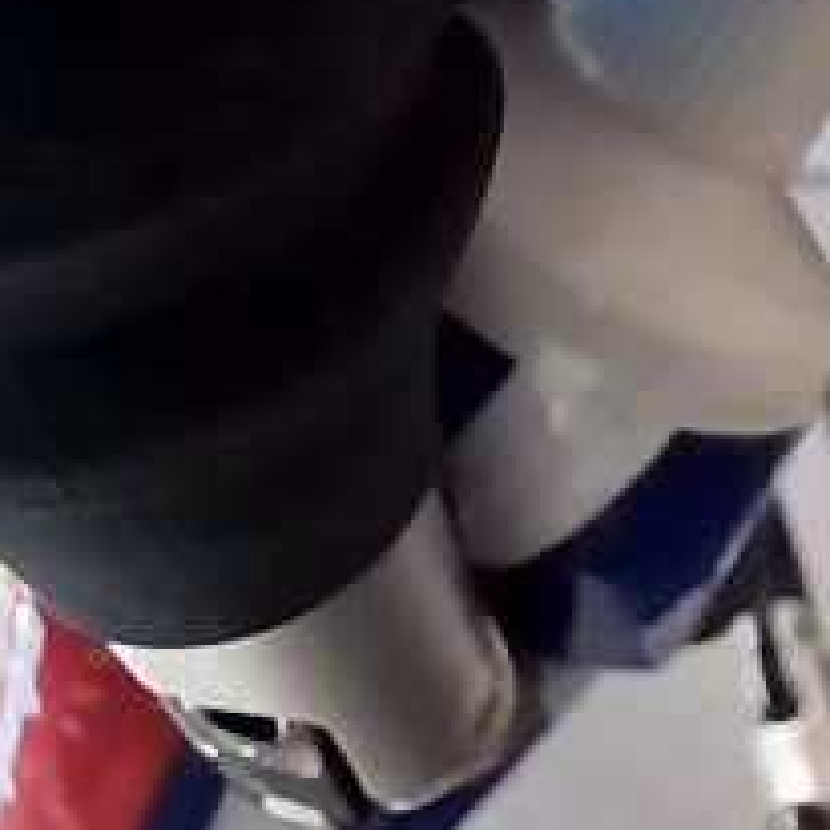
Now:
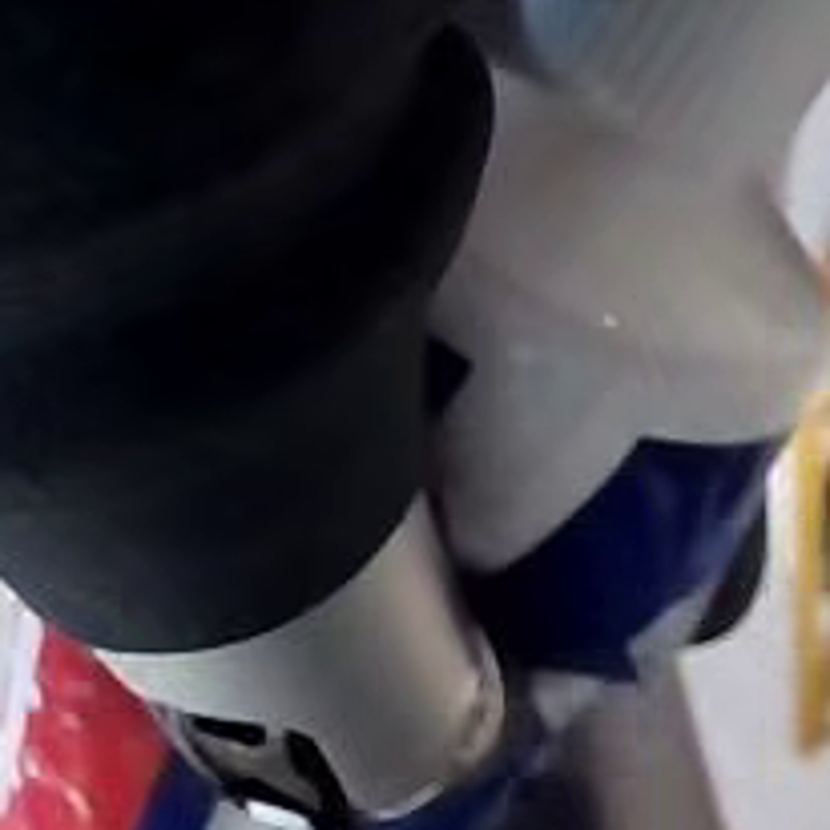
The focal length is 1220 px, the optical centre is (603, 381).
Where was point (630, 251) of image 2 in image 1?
moved
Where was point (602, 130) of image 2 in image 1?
moved
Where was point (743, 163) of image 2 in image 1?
moved
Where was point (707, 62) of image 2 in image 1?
moved
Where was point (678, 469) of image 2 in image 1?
on the gripper
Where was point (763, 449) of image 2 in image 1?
on the gripper
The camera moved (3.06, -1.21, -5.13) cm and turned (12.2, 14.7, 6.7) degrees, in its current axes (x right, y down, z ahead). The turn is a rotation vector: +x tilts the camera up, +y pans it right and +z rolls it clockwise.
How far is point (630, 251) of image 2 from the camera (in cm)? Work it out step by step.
Same point in image 1: it moved, so can't triangulate
Estimated depth ~ 8.9 cm
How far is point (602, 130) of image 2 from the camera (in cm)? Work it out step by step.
Same point in image 1: it moved, so can't triangulate
Estimated depth ~ 8.8 cm
